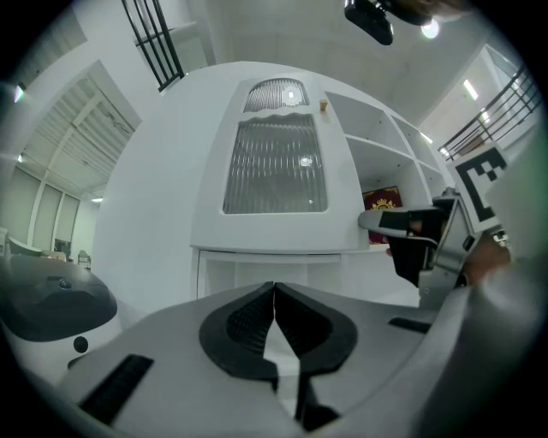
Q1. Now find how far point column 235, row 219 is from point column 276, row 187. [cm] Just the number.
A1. 9.2

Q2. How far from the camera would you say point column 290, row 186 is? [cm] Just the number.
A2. 23.1

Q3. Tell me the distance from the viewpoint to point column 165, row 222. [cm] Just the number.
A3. 49.3

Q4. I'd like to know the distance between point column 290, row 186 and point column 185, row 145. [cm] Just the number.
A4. 76.3

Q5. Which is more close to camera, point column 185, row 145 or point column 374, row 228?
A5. point column 374, row 228

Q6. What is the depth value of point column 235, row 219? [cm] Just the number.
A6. 21.7

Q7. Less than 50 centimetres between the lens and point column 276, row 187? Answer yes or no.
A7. yes

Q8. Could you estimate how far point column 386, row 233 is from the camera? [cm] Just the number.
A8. 12.2

